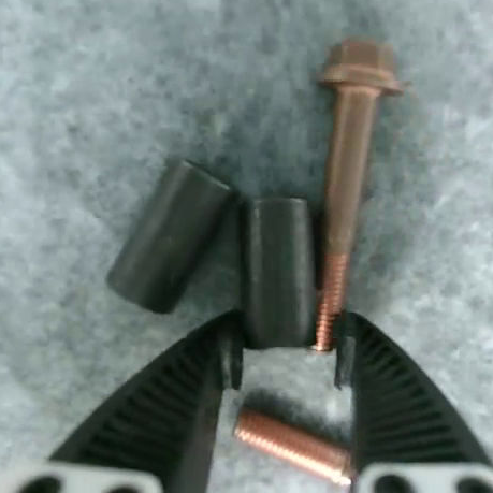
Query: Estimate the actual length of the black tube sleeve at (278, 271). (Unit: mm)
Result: Roughly 33 mm at its longest.
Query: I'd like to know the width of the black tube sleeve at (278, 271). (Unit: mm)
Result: 15 mm or so.
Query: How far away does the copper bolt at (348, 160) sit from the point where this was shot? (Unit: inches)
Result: Close to 4.5 in.
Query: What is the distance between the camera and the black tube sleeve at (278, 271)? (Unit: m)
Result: 0.107 m or so.
